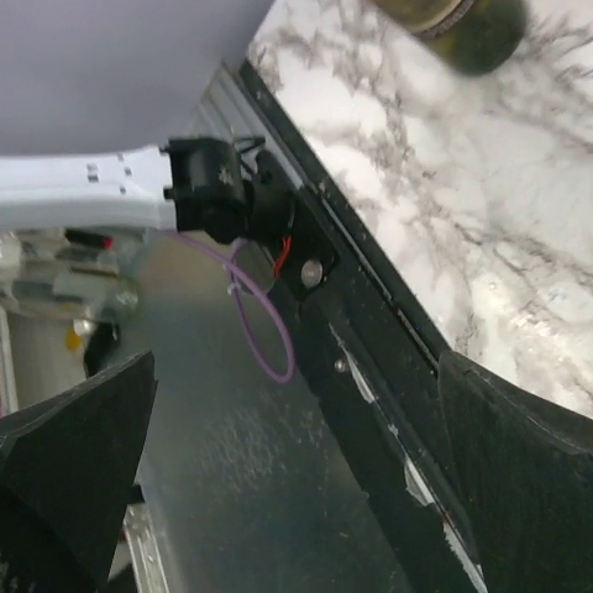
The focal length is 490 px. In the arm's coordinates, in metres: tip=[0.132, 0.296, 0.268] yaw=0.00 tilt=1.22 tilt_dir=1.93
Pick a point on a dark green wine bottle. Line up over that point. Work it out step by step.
Dark green wine bottle: pixel (473, 33)
Where the gripper would land: (566, 379)
Offset right in the image ≈ -0.017 m
Offset up in the image ≈ 0.244 m
Image right, in the arm's axes = (cos(yaw), sin(yaw)) = (cos(0.00), sin(0.00)) = (1.000, 0.000)
Image up, in the arm's axes = (-sin(yaw), cos(yaw)) = (0.000, 1.000)
Move = offset right · image right + offset up · image up = -0.017 · (1.000, 0.000) + 0.244 · (0.000, 1.000) = (-0.017, 0.244) m
Goal = tip + move = (0.132, 0.296) + (-0.017, 0.244) = (0.115, 0.540) m
Length of the move = √((-0.017)² + 0.244²) = 0.245 m
Lined up before moving (within 0.02 m)? 0.245 ≥ 0.02, so no
